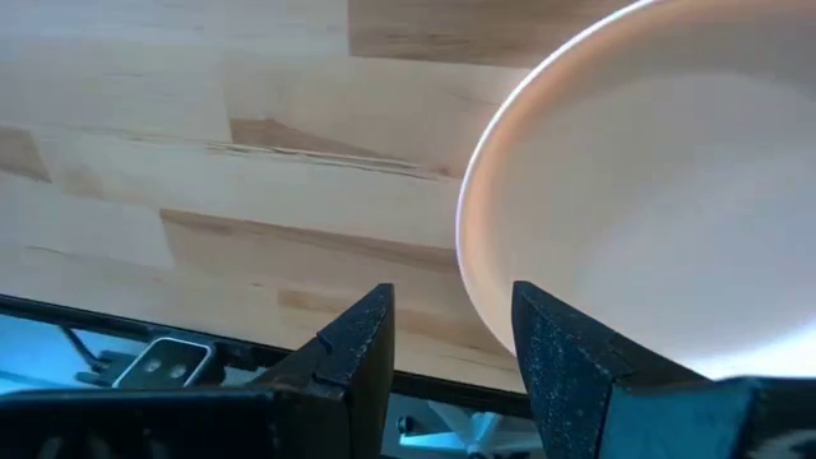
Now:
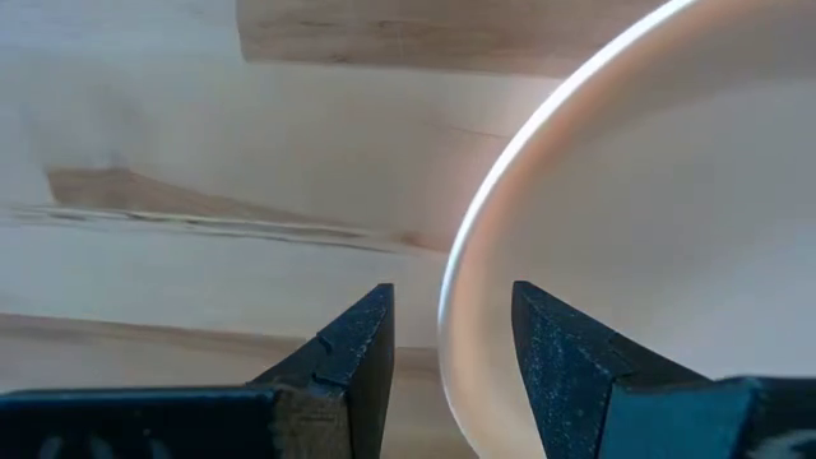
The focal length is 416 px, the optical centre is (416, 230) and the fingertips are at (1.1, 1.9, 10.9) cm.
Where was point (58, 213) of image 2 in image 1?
[232, 147]
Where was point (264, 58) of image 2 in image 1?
[362, 55]
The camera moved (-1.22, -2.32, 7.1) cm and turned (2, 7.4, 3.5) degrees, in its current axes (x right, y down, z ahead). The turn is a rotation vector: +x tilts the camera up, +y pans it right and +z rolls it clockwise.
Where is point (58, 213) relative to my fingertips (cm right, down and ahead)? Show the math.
Same point in image 1: (232, 147)
Lens distortion: small
Without the rotation = (232, 147) rotated by (-2, -7.4, -3.5) degrees = (160, 171)
Shift in x = 160 − 58 = 102 px
Pixels from centre = 160 − 416 = -256 px
Depth = (focal length × move right − pixels from centre × move ahead) ÷ shift = (416 × (-1.22) − (-256) × 7.1) ÷ 102 = (-507.52 − (-1817.6)) ÷ 102 = 1310.08 ÷ 102 = 12.8 cm
Right of the camera ≈ -11.2 cm
Down from the camera ≈ -0.5 cm
Offset = (right, down, depth) − fingertips = (-11.2, -0.5, 12.8) − (1.1, 1.9, 10.9) = (-12.3, -2.4, 1.9) cm
Between the fingers? no
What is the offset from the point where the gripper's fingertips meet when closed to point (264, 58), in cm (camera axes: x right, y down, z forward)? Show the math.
Same point in image 1: (362, 55)
Lens distortion: small
Without the rotation = (362, 55) rotated by (-2, -7.4, -3.5) degrees = (297, 73)
Shift in x = 297 − 264 = 33 px
Pixels from centre = 297 − 416 = -119 px
Depth = (focal length × move right − pixels from centre × move ahead) ÷ shift = (416 × (-1.22) − (-119) × 7.1) ÷ 33 = (-507.52 − (-844.9)) ÷ 33 = 337.38 ÷ 33 = 10.2 cm
Right of the camera = (x − centre x) × depth ÷ focal length = (264 − 416) × 10.2 ÷ 416 = -3.7 cm
Down from the camera = (y − centre y) × depth ÷ focal length = (58 − 230) × 10.2 ÷ 416 = -4.2 cm
Offset = (right, down, depth) − fingertips = (-3.7, -4.2, 10.2) − (1.1, 1.9, 10.9) = (-4.8, -6.1, -0.7) cm
Between the fingers? no
